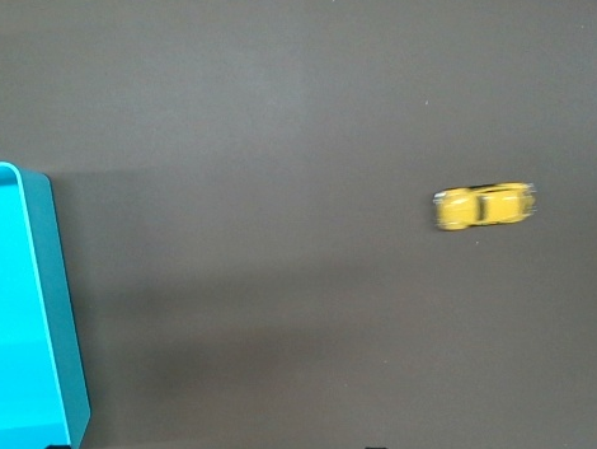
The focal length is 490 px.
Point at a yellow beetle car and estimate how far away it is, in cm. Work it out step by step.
Location: (506, 202)
Edges: (436, 211), (534, 200)
Size in the image = √((534 − 436)² + (211 − 200)²) = 99 px
Real size ≈ 12.1 cm
Depth = focal length × real size ÷ size in the image = 490 × 12.1 ÷ 99 = 59.9 cm
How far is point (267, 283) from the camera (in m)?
0.58
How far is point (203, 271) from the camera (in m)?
0.58
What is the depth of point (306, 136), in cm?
55.0
